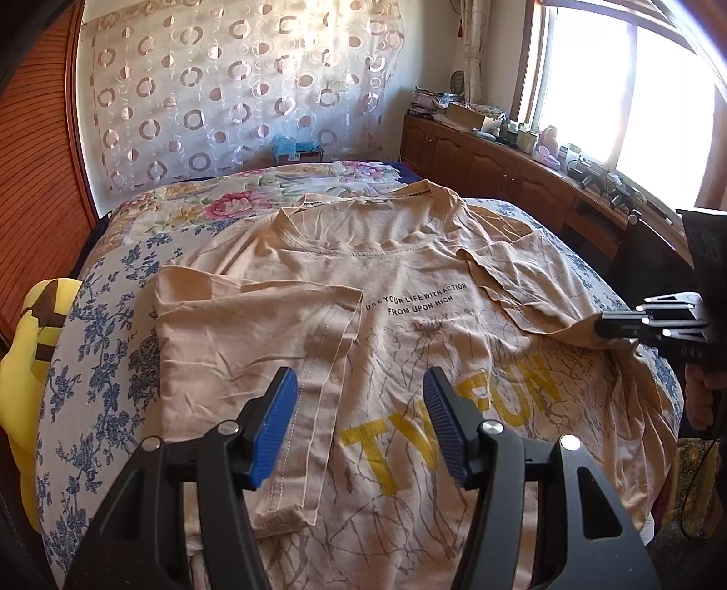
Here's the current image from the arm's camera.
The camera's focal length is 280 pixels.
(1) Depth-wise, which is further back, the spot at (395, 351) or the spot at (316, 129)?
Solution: The spot at (316, 129).
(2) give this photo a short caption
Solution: partly folded shirt in a bright room
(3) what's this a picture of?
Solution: a wrist or gripper camera view of a beige shirt with printed lettering, spread out and partly folded on a floral-covered surface in a room.
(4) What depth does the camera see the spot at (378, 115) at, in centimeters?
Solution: 177.0 cm.
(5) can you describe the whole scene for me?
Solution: a beige shirt with yellow and dark printing lies partly folded on a surface covered in blue and white floral fabric, with black gripper fingers in the foreground. another black gripper and part of a hand are at the right edge, and a yellow plush-looking thing is on the left. behind it all are a curtain with a ring pattern, wooden cabinets with clutter on top, and a bright window.
